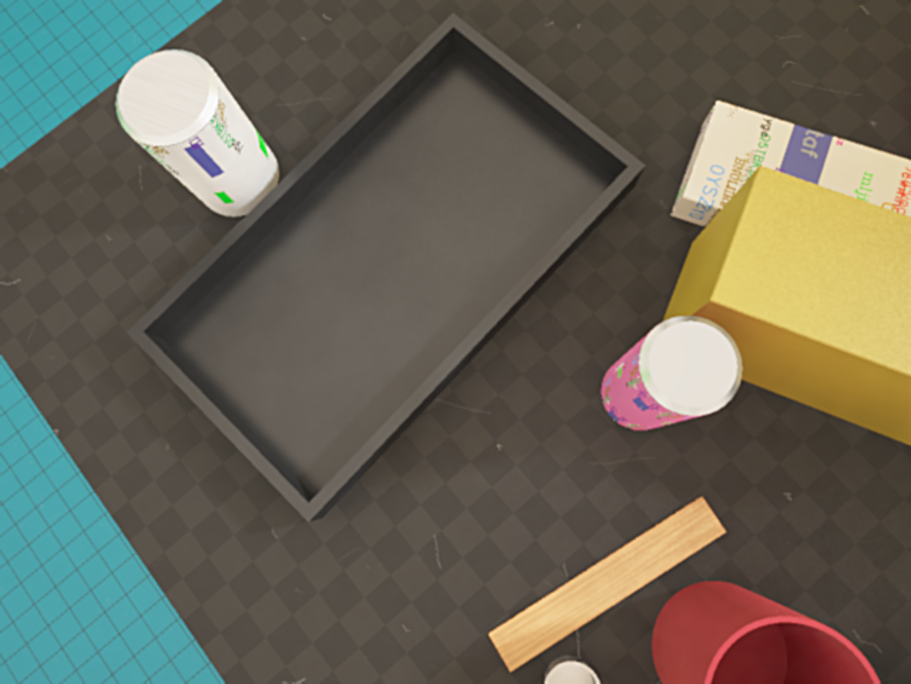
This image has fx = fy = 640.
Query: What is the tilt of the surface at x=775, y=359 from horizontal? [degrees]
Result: about 90 degrees
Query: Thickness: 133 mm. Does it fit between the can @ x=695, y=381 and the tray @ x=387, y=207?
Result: no
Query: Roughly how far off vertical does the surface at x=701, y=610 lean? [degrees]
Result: about 1 degree
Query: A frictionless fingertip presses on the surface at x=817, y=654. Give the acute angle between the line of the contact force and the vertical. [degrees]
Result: about 90 degrees
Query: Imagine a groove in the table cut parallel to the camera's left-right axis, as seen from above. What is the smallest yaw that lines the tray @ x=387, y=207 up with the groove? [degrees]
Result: about 47 degrees
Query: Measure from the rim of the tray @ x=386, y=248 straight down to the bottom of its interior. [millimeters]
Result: about 27 mm
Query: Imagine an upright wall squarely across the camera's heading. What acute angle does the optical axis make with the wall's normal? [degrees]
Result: about 78 degrees
